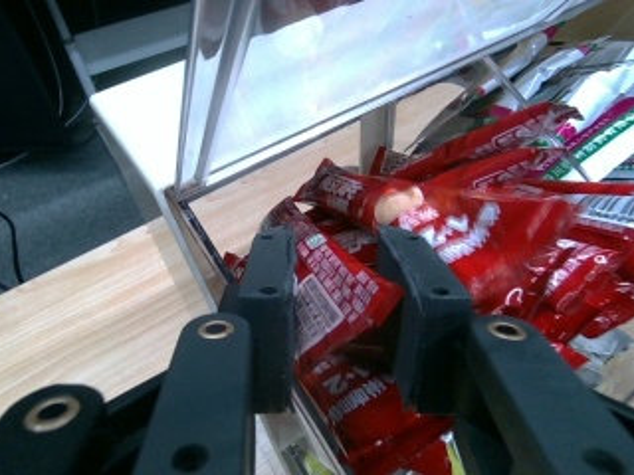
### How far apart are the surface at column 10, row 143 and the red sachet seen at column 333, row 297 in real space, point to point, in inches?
Straight line: 71.1 inches.

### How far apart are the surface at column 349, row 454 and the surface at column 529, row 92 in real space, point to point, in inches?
Straight line: 6.7 inches.

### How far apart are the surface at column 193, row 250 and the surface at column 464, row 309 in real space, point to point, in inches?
Straight line: 2.6 inches.

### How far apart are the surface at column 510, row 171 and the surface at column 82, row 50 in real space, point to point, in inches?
Straight line: 69.7 inches.

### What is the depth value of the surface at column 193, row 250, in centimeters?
10.9 centimeters.

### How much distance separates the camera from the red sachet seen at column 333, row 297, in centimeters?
9.0 centimeters, roughly.

